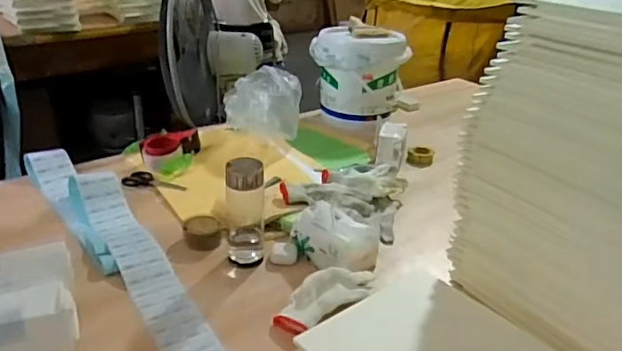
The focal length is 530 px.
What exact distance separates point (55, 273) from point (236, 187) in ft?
0.991

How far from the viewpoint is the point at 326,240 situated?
919mm

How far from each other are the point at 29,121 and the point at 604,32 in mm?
2621

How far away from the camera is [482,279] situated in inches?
33.32

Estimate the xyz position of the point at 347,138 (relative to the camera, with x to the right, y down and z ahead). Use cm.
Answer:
(9.7, -9.8, 141.4)

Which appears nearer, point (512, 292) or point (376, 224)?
point (512, 292)

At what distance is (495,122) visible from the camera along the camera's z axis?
78.4 cm

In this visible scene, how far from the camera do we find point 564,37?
675mm

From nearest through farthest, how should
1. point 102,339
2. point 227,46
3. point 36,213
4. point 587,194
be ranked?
1. point 587,194
2. point 102,339
3. point 36,213
4. point 227,46

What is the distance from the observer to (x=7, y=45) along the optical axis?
7.505ft

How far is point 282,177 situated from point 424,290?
1.657ft

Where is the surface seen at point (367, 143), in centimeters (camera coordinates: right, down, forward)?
(14.6, -8.2, 138.7)

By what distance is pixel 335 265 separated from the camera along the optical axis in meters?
0.884

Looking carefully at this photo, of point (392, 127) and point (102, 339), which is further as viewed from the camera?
point (392, 127)

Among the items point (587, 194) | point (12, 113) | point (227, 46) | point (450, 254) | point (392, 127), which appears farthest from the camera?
point (12, 113)

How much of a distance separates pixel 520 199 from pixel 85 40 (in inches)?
90.57

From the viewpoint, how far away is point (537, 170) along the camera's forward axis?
29.46 inches

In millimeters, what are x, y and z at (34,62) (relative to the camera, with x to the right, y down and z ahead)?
(-1278, -520, 2443)

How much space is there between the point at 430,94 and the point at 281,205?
88.6 cm

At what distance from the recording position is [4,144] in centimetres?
227.0

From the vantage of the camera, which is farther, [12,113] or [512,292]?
[12,113]

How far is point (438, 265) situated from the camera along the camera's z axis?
3.316 feet

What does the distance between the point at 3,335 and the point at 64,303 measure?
0.083m
